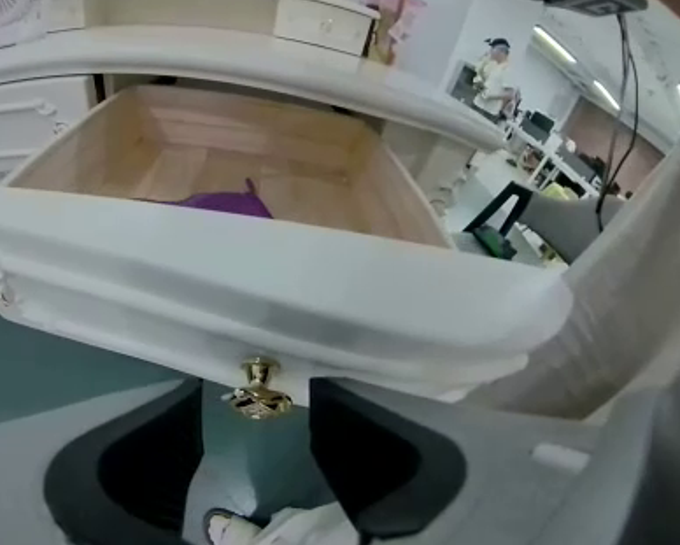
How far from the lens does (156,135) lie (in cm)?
26.9

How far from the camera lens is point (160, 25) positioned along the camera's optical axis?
0.30 m

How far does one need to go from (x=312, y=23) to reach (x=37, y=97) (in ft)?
1.48

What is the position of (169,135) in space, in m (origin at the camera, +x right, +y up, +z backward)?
(-0.218, 0.185, -0.274)

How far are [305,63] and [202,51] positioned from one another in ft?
0.33

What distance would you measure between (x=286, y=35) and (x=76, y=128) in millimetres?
419

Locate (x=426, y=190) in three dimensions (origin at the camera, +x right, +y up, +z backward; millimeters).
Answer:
(125, 112, -372)

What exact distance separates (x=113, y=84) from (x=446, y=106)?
0.39 meters

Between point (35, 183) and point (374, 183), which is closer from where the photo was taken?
point (35, 183)

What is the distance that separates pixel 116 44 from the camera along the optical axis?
0.15m

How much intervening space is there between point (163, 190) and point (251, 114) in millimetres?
146

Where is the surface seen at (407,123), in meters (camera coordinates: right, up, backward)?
(0.078, 0.153, -0.263)

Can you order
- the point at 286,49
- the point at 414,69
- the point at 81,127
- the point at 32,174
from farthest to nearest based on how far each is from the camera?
the point at 414,69 > the point at 286,49 > the point at 81,127 > the point at 32,174

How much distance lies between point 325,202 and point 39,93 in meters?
0.37

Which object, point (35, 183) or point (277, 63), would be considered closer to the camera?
point (35, 183)

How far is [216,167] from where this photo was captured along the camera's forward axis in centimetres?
28.9

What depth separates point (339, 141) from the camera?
336 mm

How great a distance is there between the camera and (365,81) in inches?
8.92

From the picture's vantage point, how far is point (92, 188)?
0.18m

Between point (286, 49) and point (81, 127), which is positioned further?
point (286, 49)

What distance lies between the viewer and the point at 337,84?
217 millimetres

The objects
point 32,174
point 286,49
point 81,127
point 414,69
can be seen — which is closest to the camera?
point 32,174

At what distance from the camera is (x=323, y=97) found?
22.2 cm
